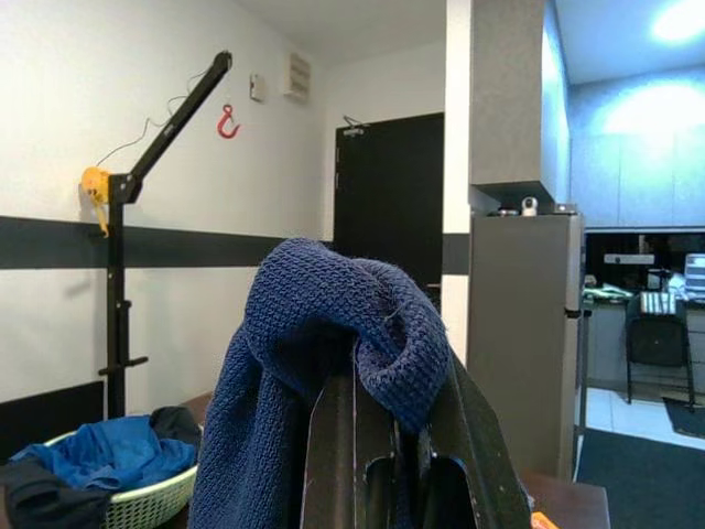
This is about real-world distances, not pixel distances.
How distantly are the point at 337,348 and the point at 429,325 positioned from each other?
20 millimetres

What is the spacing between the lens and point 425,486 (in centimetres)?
6.6

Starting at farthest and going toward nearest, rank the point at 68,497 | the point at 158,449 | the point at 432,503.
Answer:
the point at 158,449, the point at 68,497, the point at 432,503

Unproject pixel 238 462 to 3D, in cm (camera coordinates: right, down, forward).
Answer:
(-2.4, 4.4, 9.5)

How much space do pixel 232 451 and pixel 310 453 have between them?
3.6cm

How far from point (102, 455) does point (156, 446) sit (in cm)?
9.4

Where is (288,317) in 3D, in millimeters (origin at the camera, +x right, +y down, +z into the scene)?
(-12, 11, 83)

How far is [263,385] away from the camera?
9.1cm

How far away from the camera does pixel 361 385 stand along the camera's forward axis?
75 mm

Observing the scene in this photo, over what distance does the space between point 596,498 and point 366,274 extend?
94.7 centimetres

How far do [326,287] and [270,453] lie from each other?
0.035 m

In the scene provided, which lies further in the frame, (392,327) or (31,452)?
(31,452)

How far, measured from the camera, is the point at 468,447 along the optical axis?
6.5 cm

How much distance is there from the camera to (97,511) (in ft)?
1.989

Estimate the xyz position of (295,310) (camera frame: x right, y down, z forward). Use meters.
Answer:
(-0.011, 0.010, 0.083)

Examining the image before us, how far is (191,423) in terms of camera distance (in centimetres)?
87.8

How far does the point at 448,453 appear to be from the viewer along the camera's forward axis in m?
0.064

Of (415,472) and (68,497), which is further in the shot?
(68,497)

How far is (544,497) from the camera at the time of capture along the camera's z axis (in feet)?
2.653

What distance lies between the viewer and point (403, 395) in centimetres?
7.0

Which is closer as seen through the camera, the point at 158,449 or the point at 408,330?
the point at 408,330

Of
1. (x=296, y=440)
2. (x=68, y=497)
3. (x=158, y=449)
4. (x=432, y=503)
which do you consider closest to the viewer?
(x=432, y=503)
